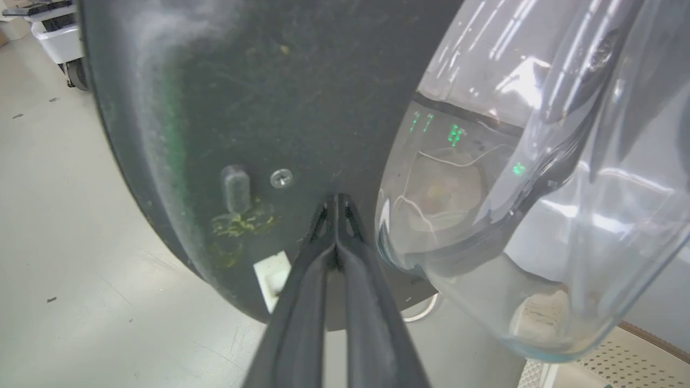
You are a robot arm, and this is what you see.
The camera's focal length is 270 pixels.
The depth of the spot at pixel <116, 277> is five hundred eighty-seven millimetres.
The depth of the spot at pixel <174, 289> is six hundred twenty millimetres.
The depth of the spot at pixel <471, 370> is four hundred seventy-seven millimetres.
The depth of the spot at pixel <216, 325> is five hundred seventy-four millimetres.
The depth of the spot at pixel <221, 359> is five hundred twenty-seven millimetres.
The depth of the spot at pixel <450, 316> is five hundred fifty-one millimetres.
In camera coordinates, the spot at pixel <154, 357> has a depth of five hundred twenty-five millimetres.
